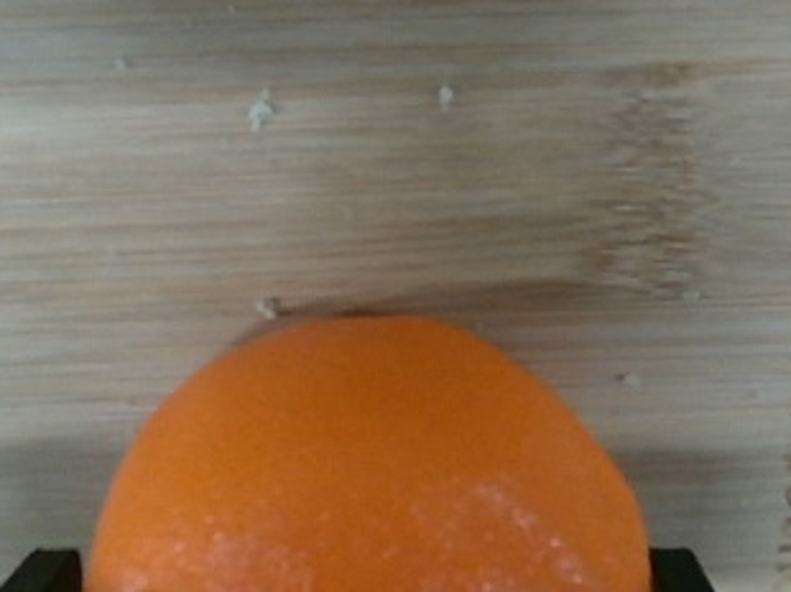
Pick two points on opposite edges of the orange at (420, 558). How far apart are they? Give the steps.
Actual span ~ 6.9 cm
Opposite edges: (90, 558), (646, 558)
Span in the image = 646 - 90 = 556 px
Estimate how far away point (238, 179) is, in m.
0.14
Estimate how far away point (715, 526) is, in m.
0.17
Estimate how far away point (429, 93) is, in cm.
13.9
